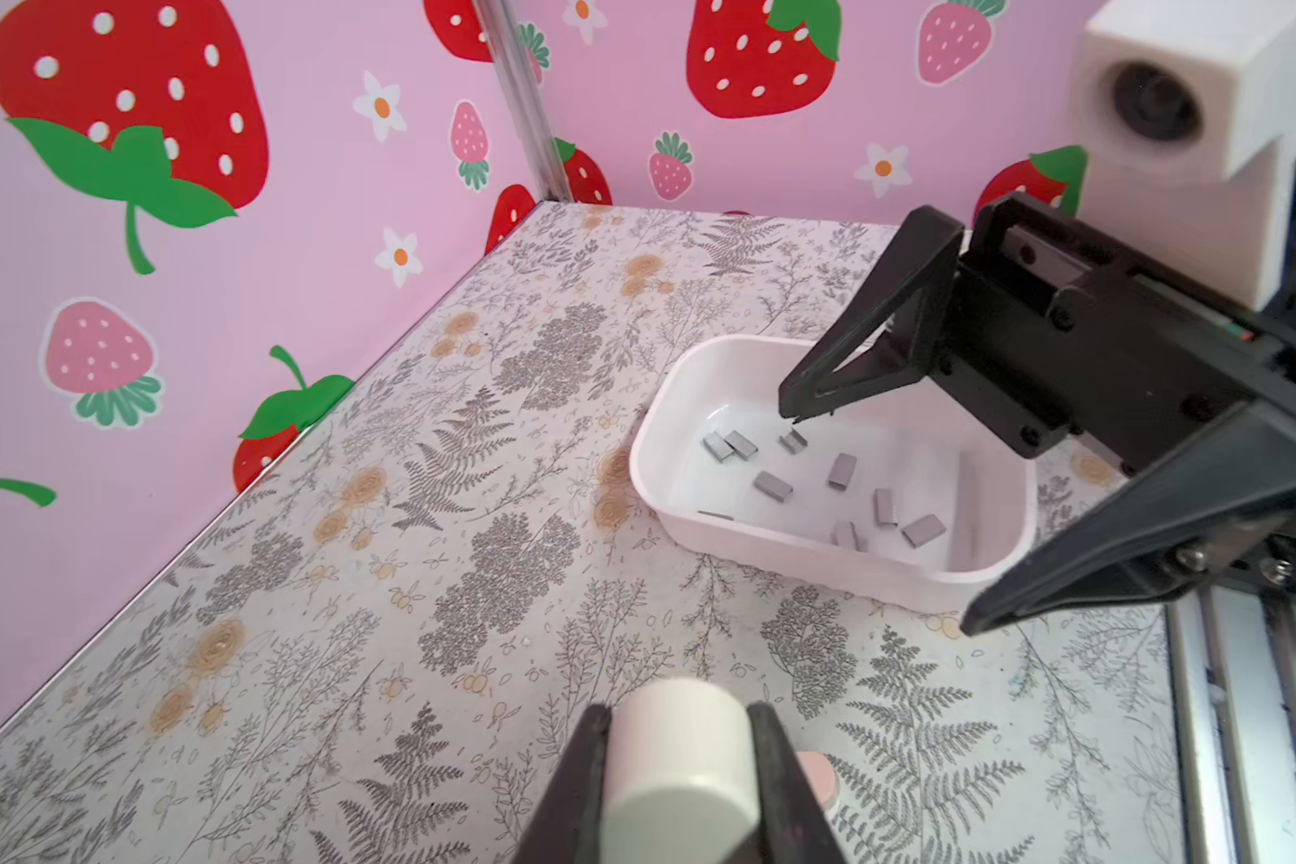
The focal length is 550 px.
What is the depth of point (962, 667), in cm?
31.9
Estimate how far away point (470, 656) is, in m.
0.376
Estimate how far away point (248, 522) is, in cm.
49.4
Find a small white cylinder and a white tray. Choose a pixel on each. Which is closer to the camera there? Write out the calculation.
Small white cylinder: at (680, 798), depth ~ 6.8 cm
White tray: at (925, 450), depth ~ 41.4 cm
Depths: 6.8 < 41.4
Closer: small white cylinder
